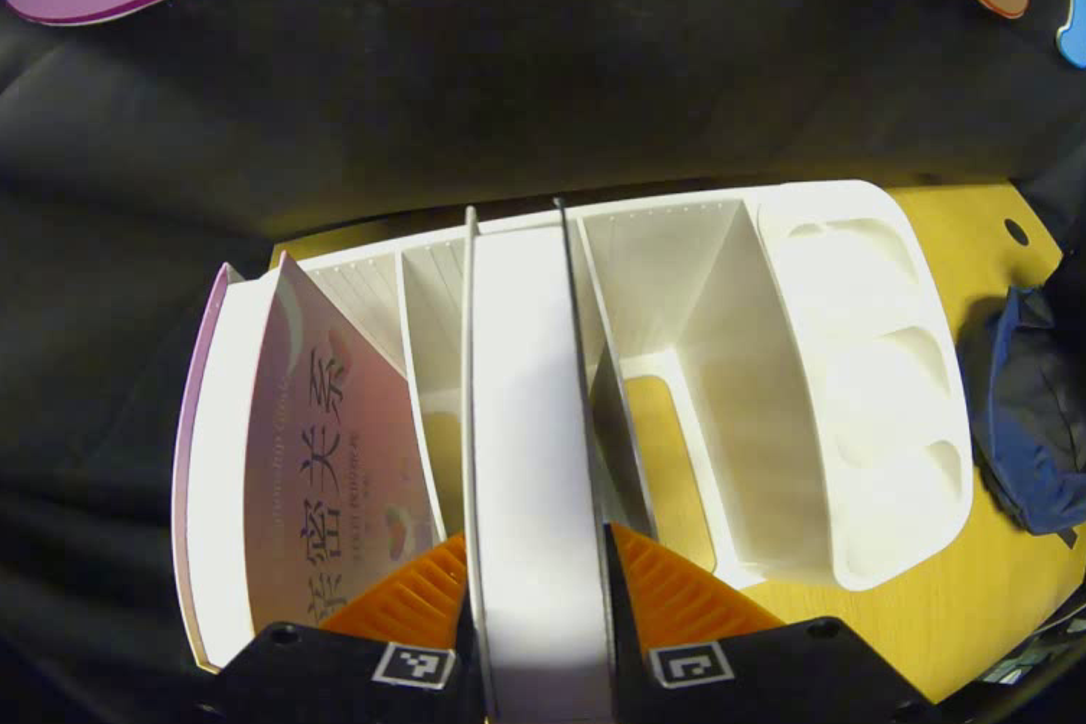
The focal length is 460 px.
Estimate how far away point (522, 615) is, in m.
0.090
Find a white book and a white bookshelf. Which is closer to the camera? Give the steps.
White book: at (527, 450), depth ≈ 11.7 cm
White bookshelf: at (853, 377), depth ≈ 20.4 cm
Compare the depths: 11.7 < 20.4
Closer to the camera: white book
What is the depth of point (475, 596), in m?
0.092
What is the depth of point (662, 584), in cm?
9.7
